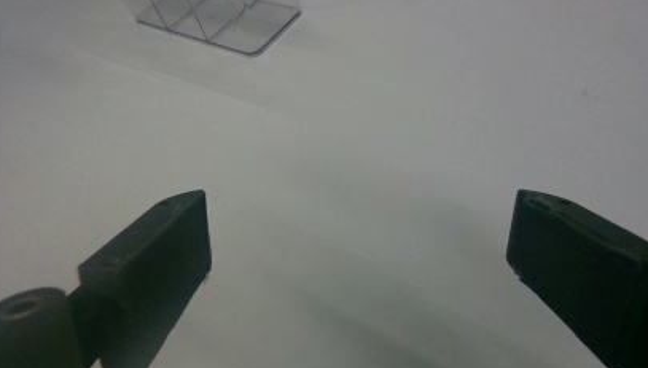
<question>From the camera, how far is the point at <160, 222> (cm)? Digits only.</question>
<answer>7.5</answer>
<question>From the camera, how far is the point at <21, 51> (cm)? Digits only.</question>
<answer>27.2</answer>
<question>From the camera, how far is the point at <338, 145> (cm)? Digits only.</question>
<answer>17.6</answer>
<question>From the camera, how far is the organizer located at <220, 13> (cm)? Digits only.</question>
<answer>26.6</answer>
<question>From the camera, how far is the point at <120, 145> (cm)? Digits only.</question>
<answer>19.7</answer>
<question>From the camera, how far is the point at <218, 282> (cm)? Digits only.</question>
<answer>14.4</answer>
